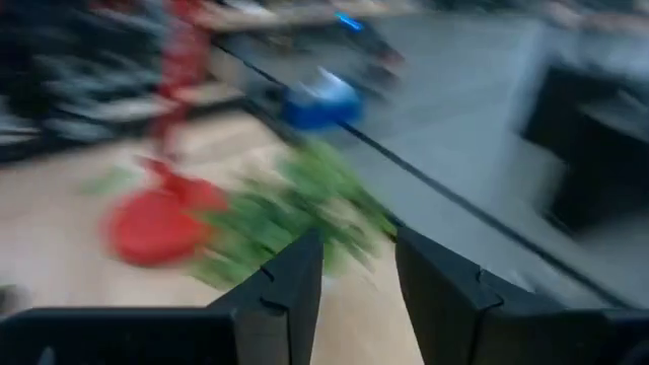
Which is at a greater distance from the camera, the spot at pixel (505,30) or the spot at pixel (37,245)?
the spot at pixel (505,30)
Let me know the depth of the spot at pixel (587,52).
about 218 cm
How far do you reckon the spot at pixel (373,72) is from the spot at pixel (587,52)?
about 156 cm
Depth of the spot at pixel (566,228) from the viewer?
about 157 cm
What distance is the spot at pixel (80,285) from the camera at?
about 35 cm
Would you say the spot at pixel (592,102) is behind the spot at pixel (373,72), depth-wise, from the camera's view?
no
